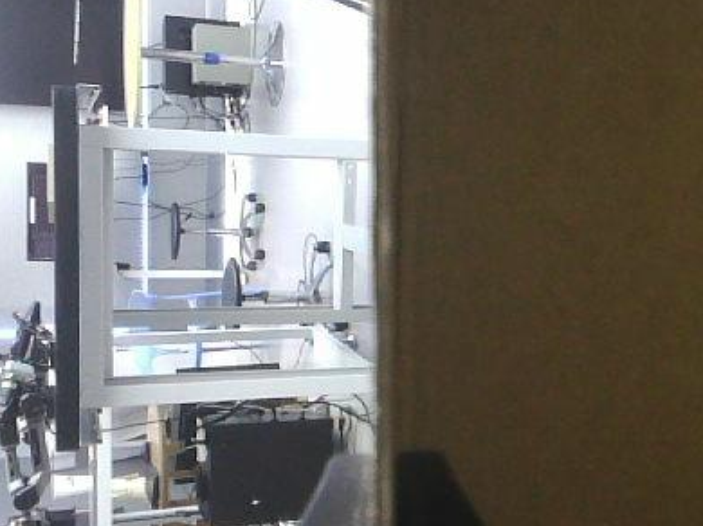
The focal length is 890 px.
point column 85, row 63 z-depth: 4.6 meters
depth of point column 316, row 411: 2.9 meters
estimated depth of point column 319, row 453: 2.9 meters
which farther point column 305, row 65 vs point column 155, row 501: point column 305, row 65
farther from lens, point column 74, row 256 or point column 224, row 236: point column 224, row 236
